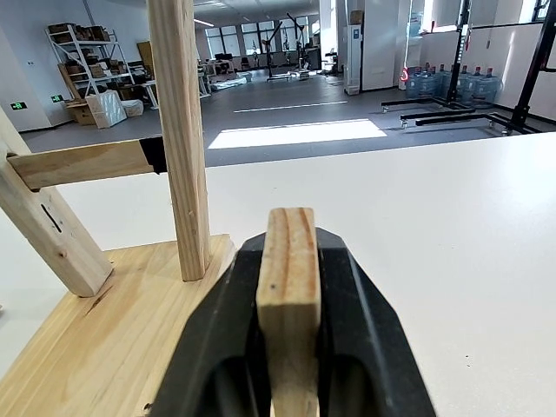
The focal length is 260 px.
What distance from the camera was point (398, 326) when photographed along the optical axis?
0.064 m

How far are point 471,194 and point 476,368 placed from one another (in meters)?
0.250

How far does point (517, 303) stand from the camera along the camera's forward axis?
0.207m

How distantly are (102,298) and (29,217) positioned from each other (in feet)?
0.262

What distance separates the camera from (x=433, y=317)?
0.205m

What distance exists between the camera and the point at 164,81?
152mm

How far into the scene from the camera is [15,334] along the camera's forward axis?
231 mm

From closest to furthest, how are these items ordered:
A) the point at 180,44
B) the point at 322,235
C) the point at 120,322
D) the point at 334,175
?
the point at 322,235 < the point at 180,44 < the point at 120,322 < the point at 334,175

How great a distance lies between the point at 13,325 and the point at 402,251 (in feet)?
1.247

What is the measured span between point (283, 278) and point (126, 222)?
400 millimetres

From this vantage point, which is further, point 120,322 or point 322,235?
point 120,322

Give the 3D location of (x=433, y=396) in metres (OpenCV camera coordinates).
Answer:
(0.089, 0.108, 0.163)

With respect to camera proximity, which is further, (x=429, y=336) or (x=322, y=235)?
(x=429, y=336)

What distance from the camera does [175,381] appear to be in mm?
60

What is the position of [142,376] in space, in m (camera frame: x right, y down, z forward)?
(-0.089, 0.094, 0.160)

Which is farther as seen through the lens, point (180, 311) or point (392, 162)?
point (392, 162)

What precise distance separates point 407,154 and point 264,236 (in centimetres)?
47.4

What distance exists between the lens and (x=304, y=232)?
0.252 feet

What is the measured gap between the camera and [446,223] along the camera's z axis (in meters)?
0.302

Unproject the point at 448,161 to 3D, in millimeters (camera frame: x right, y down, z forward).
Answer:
(263, -99, 438)

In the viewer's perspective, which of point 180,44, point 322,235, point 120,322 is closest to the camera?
point 322,235

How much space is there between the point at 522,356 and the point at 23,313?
421mm

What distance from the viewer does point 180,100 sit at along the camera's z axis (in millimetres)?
159
